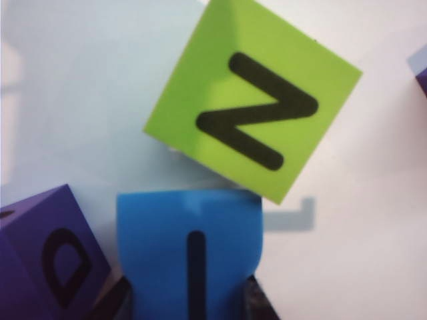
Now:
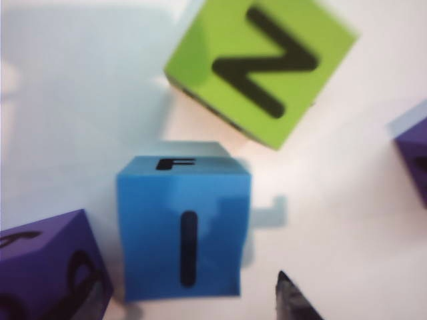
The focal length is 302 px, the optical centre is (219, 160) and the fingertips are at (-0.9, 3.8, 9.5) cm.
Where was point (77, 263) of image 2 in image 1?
[59, 242]
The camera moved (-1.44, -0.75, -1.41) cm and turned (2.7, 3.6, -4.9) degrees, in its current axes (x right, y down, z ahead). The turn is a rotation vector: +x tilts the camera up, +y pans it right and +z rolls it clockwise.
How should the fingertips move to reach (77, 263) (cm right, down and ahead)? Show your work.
In image 1: (59, 242)
Lens distortion: small
Corrected for the turn = (59, 242) rotated by (-2.7, -3.6, 4.9) degrees = (24, 245)
Parallax in x = 24 - 77 = -53 px
Pixels from centre = 24 - 219 = -195 px
Depth = (focal length × move right - pixels from centre × move ahead) / parallax = (302 × (-1.44) - (-195) × (-1.41)) / (-53) = (-434.88 - 274.95) / (-53) = -709.83 / (-53) = 13.4 cm
Right of the camera = (x - centre x) × depth / focal length = (77 - 219) × 13.4 / 302 = -6.3 cm
Down from the camera = (y - centre y) × depth / focal length = (263 - 160) × 13.4 / 302 = 4.6 cm
Offset = (right, down, depth) - fingertips = (-6.3, 4.6, 13.4) - (-0.9, 3.8, 9.5) = (-5.4, 0.8, 3.9) cm
If I closed now, would that point be between the fingertips? no
